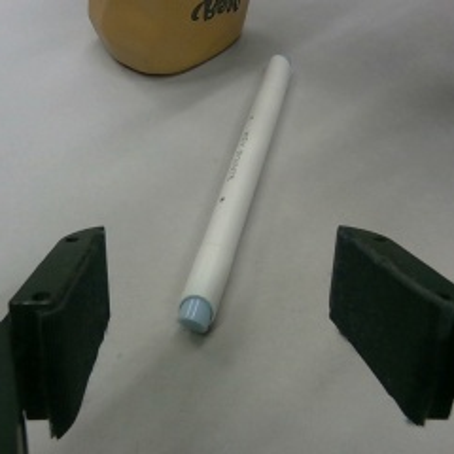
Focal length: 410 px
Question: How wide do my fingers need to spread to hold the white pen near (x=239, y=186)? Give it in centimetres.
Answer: Approximately 1.3 centimetres.

